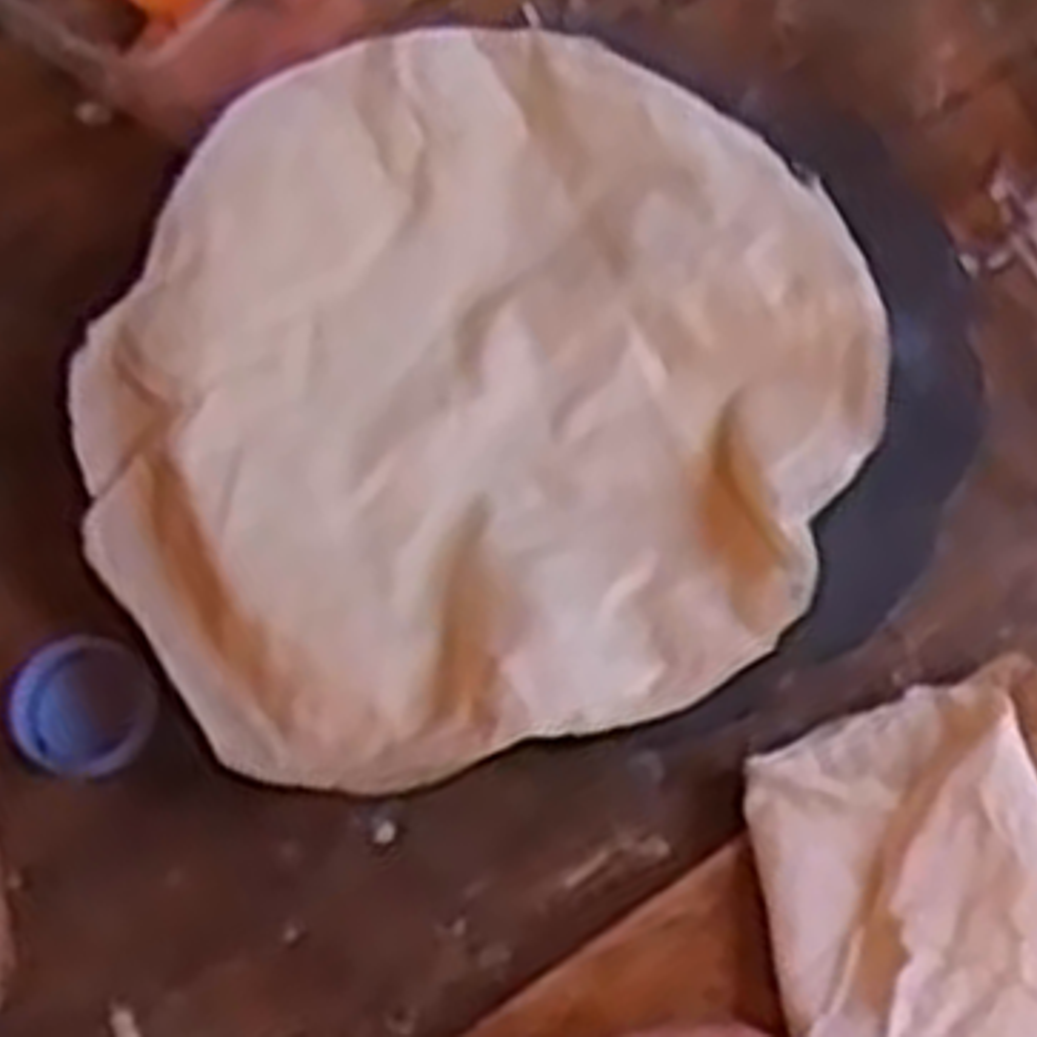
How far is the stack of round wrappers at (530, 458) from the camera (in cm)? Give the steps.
Endpoints: (69, 409), (886, 409)
True size ≈ 19.5 cm
Size in the image = 886 - 69 = 817 px
Focal length ≈ 2260 px
Depth = focal length × true size / size in the image = 2260 × 19.5 / 817 = 53.9 cm
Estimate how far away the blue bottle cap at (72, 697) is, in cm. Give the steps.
Endpoints: (5, 706), (158, 706)
True size ≈ 3.7 cm
Size in the image = 158 - 5 = 153 px
Depth = focal length × true size / size in the image = 2260 × 3.7 / 153 = 54.7 cm
